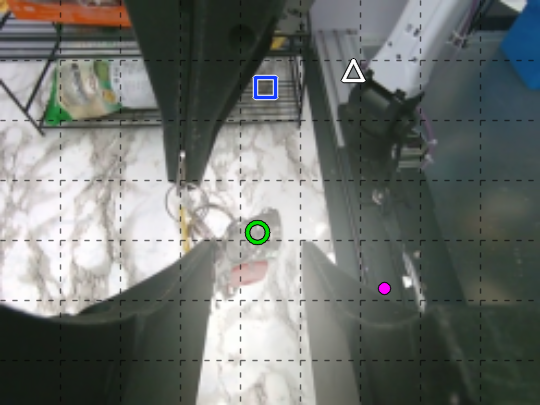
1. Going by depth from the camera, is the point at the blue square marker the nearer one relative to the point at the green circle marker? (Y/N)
N
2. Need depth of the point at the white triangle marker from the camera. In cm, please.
63.0cm
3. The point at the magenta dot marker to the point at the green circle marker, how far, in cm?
32.5cm
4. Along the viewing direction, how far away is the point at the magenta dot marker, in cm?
43.6cm
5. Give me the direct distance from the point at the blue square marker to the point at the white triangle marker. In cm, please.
17.7cm
